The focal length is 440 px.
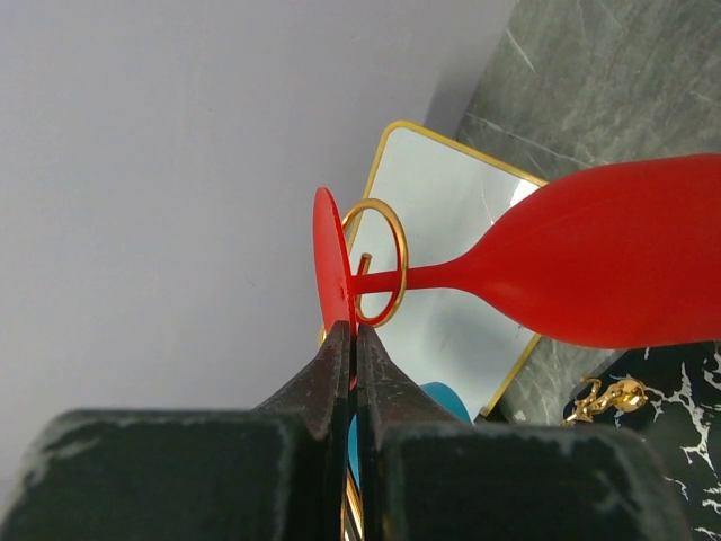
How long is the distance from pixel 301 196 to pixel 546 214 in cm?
37.0

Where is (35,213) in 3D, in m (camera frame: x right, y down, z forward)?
(-0.290, -0.054, 0.391)

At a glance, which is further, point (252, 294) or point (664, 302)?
point (252, 294)

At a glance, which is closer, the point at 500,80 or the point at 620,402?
the point at 620,402

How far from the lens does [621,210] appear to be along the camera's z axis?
6.02 inches

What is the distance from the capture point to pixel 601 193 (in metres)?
0.159

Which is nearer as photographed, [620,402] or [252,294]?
[620,402]

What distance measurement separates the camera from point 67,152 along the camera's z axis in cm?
36.8

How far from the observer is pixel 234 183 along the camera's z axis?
1.487ft

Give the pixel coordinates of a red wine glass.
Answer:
(613, 265)

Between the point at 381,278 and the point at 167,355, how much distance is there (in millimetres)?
503

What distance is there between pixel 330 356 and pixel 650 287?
0.386 feet

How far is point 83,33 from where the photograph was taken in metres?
0.320

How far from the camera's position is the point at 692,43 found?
0.312 m

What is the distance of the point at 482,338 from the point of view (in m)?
0.438

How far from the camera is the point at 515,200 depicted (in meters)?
0.374

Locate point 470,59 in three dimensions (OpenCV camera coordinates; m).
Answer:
(0.118, -0.228, 0.467)

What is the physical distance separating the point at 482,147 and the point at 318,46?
209 mm
